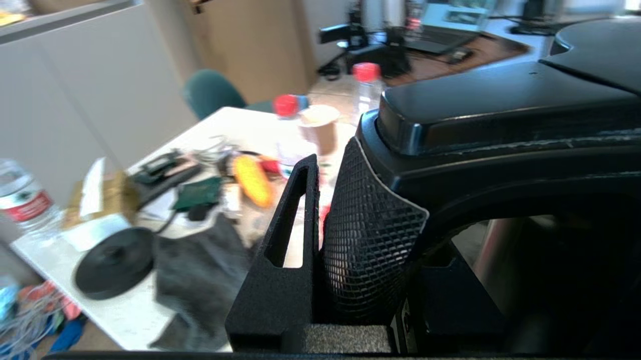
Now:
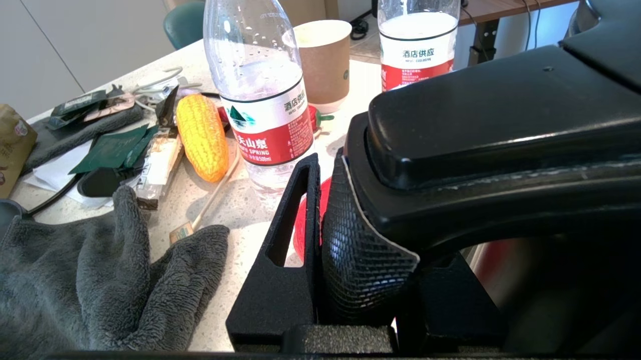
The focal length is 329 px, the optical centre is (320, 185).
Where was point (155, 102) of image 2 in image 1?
[213, 160]
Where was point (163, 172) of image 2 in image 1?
[237, 203]
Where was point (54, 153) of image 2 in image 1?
[152, 198]
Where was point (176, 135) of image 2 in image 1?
[235, 181]
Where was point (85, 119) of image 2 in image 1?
[166, 174]
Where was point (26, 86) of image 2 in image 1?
[61, 146]
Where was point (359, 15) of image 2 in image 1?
[332, 59]
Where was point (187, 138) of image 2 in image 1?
[244, 182]
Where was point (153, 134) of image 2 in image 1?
[220, 182]
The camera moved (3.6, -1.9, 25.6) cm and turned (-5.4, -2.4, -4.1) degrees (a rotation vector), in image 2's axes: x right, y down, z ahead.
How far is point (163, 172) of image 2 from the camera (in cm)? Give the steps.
Match in image 1: (237, 203)
Lens distortion: small
Corrected for the turn = (237, 203) rotated by (5.4, 2.4, 4.1) degrees = (252, 167)
Parallax in x = 252 - 163 = 89 px
Pixels from centre = 252 - 320 = -68 px
Depth = (focal length * move right - pixels from centre * move ahead) / parallax = (329 * 3.6 - (-68) * 25.6) / 89 = (1184.4 - (-1740.8)) / 89 = 2925.2 / 89 = 32.9 cm
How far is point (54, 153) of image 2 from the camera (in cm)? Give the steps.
Match in image 1: (152, 198)
Lens distortion: small
Corrected for the turn = (152, 198) rotated by (5.4, 2.4, 4.1) degrees = (169, 156)
Parallax in x = 169 - 54 = 115 px
Pixels from centre = 169 - 320 = -151 px
Depth = (focal length * move right - pixels from centre * move ahead) / parallax = (329 * 3.6 - (-151) * 25.6) / 115 = (1184.4 - (-3865.6)) / 115 = 5050 / 115 = 43.9 cm
